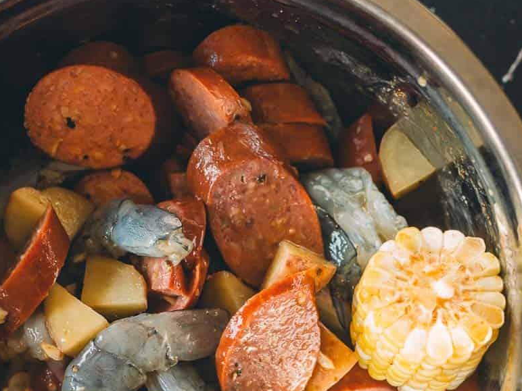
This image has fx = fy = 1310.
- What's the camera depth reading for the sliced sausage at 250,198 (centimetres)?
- 41.2 cm
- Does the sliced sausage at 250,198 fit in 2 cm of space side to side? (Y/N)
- N
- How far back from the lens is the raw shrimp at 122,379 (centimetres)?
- 40.5 cm
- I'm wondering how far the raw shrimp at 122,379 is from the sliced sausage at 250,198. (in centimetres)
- 7.0 cm
